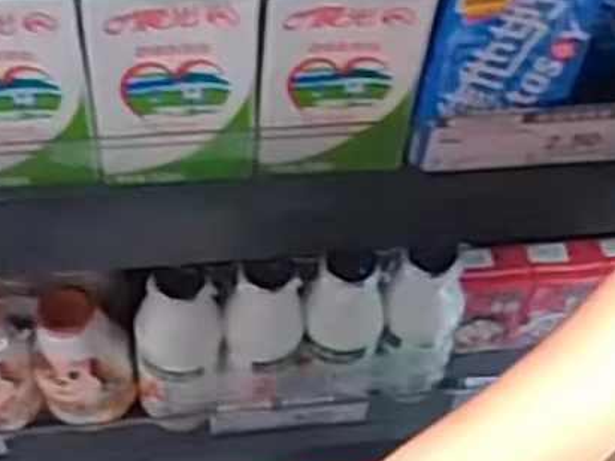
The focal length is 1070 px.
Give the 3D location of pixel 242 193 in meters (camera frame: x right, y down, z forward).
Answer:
(-0.028, -0.016, 0.459)

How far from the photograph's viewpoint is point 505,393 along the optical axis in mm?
388

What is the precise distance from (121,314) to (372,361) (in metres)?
0.154

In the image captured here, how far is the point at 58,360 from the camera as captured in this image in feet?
2.052

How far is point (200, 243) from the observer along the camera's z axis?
1.541 feet

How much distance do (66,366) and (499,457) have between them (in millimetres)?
329

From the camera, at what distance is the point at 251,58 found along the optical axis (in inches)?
16.35

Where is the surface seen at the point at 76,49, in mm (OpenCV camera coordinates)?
(-86, -68, 401)

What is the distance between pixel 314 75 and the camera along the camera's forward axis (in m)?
0.427

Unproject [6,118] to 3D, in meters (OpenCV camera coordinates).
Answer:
(-0.120, -0.045, 0.427)

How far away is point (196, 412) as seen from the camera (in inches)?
26.06

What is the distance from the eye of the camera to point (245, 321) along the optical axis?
61.4 centimetres

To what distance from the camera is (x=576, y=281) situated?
681 mm

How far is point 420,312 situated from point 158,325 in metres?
0.153

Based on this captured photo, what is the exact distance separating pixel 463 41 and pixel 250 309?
0.788 feet

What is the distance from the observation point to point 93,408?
0.654 metres
